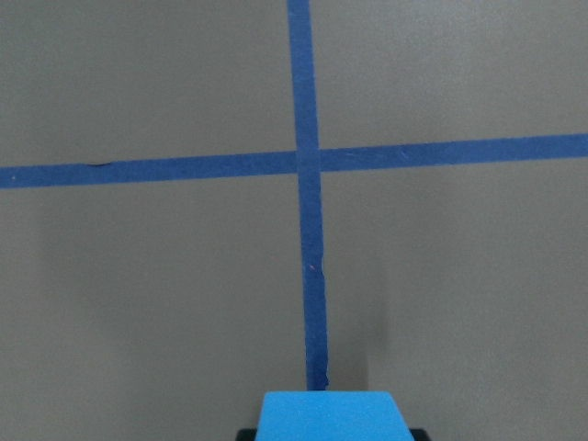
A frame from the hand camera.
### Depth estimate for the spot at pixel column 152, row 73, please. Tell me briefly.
About 7.6in.

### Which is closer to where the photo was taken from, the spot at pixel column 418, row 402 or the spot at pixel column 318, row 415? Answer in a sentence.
The spot at pixel column 318, row 415 sits closer.

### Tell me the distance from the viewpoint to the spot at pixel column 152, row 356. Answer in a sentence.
It's about 7.7in away.

